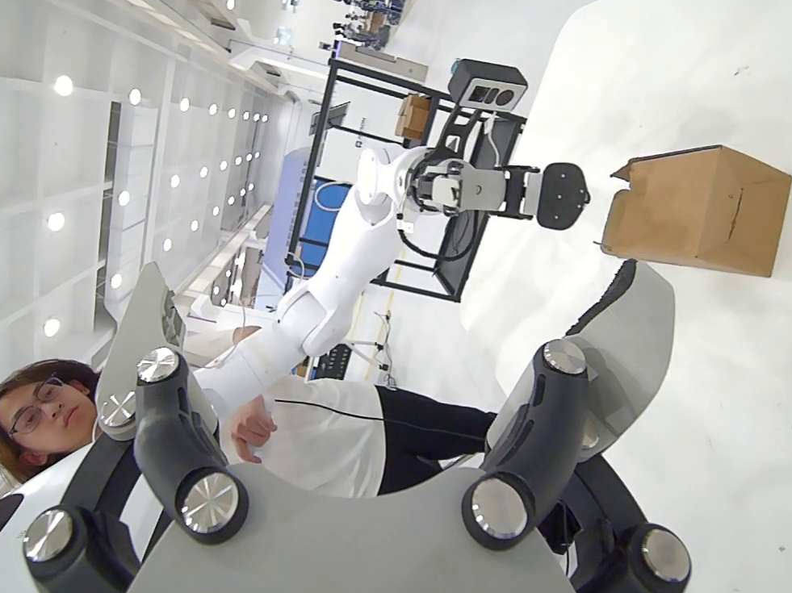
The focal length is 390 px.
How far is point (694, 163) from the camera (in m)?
0.28
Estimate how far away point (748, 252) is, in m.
0.27
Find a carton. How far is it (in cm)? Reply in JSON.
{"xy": [699, 219], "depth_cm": 26.9}
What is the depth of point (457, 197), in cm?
35.4
